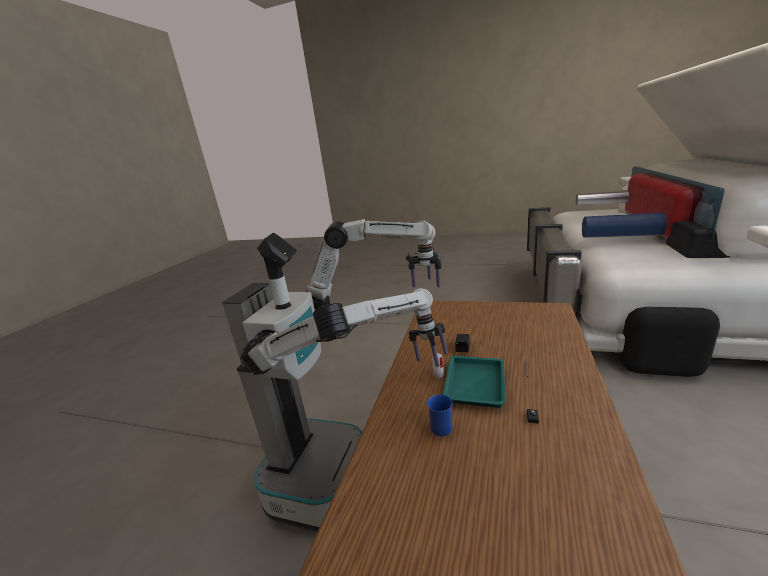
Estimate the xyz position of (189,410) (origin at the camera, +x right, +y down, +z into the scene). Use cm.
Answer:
(-151.1, 95.2, 270.5)

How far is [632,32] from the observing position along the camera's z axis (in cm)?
481.2

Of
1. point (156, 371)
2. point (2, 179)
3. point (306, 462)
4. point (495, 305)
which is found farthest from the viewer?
point (2, 179)

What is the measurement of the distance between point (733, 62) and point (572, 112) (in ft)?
11.827

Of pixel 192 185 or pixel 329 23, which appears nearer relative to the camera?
pixel 329 23

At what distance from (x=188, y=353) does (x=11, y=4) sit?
534.9cm

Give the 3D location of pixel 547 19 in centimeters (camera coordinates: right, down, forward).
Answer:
(235.2, -386.3, 501.0)

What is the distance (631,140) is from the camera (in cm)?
528.8

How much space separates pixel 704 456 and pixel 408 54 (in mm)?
6190

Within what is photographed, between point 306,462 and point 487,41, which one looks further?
point 487,41

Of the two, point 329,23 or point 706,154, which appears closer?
point 706,154

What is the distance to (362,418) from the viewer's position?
7.913 ft

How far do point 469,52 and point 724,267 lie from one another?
481.8 cm

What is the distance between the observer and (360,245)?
669.2 cm

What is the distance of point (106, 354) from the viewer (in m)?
3.728

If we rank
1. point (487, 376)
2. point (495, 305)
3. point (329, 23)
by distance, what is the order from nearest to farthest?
point (487, 376) → point (495, 305) → point (329, 23)

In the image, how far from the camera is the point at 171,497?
6.569ft

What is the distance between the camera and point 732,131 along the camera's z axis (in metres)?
2.661

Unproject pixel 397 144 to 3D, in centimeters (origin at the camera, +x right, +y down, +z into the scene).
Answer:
(24.3, -258.2, 626.6)

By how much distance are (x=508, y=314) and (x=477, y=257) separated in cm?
350.4

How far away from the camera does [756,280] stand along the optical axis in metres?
2.168

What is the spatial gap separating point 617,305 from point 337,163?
5.590 meters

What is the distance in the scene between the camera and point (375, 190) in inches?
264.33
